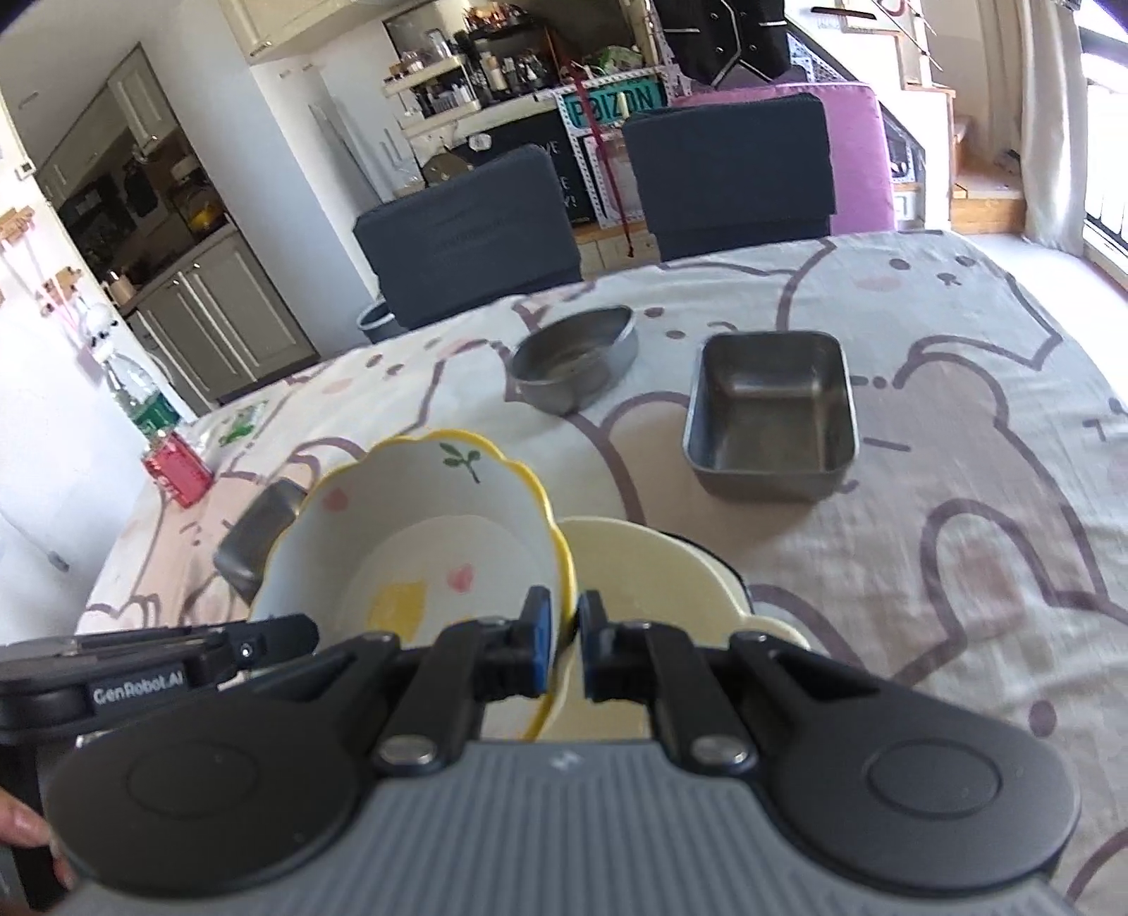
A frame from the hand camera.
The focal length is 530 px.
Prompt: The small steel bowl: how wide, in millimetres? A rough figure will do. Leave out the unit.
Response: 105

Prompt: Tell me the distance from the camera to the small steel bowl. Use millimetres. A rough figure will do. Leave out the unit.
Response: 450

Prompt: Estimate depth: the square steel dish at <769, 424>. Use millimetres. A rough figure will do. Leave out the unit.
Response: 350

